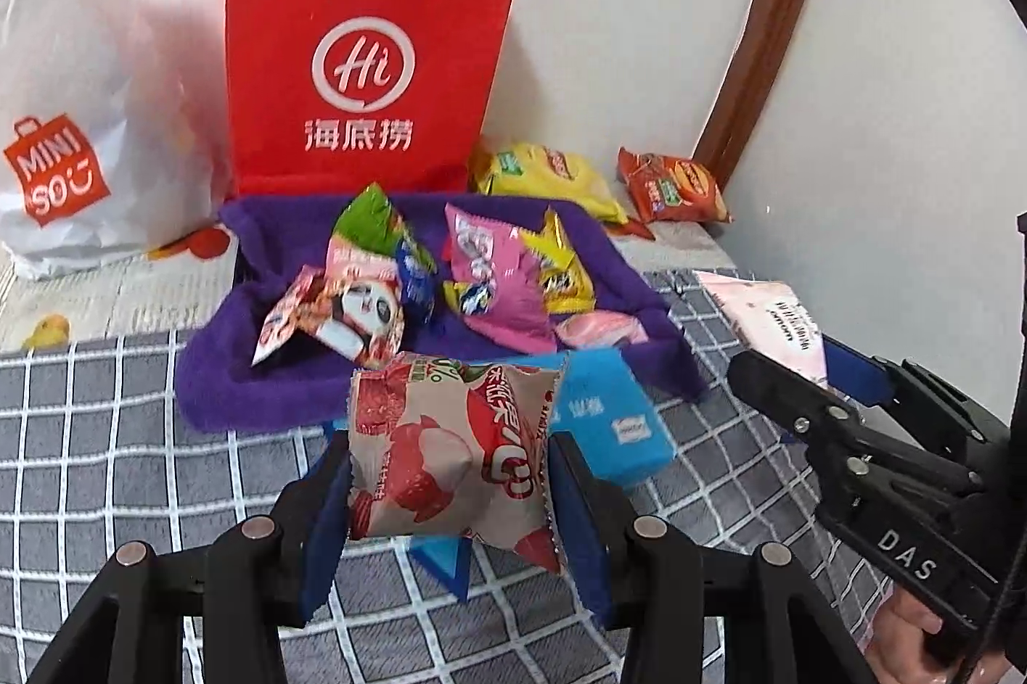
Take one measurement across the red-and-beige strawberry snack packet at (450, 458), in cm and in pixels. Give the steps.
Physical span: about 4.9 cm
Endpoints: (350, 447), (544, 469)
Span in the image = sqrt((544 - 350)^2 + (469 - 447)^2) = 195 px
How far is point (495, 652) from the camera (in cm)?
18.9
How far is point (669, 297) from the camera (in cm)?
42.0
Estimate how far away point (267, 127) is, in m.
0.33
